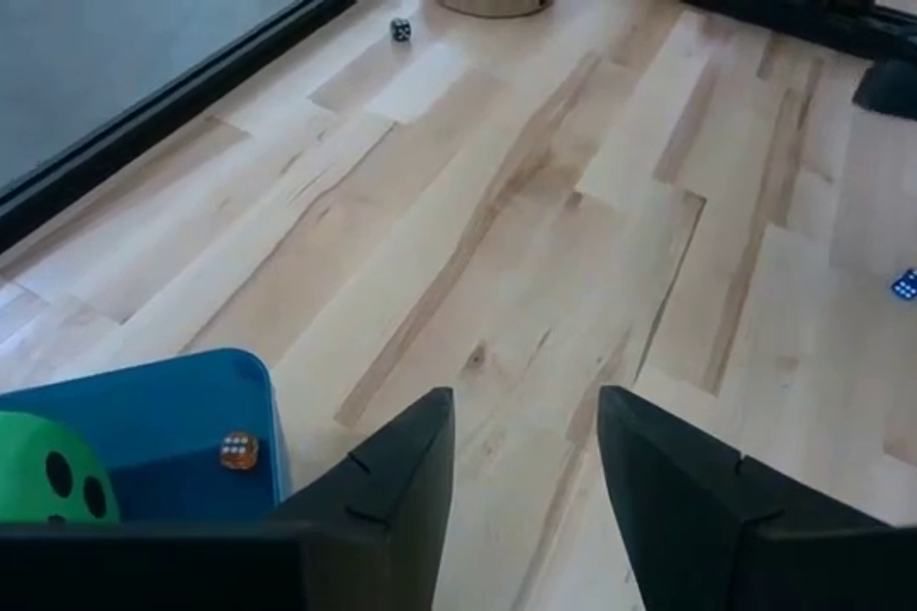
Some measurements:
### Seen from my wrist camera, is the small orange die near [240, 448] above or below my line, and how far?
Down: 9.1 centimetres.

### I need to know whether the small purple die near [911, 282] is less than 21 centimetres from the hand's fingertips.
No.

### Measure the sideways offset of the small orange die near [240, 448] from the jaws.
Left: 12.1 centimetres.

### If we only count the gripper's forward direction, how far is the small orange die near [240, 448] from the fingertips?
11.9 centimetres.

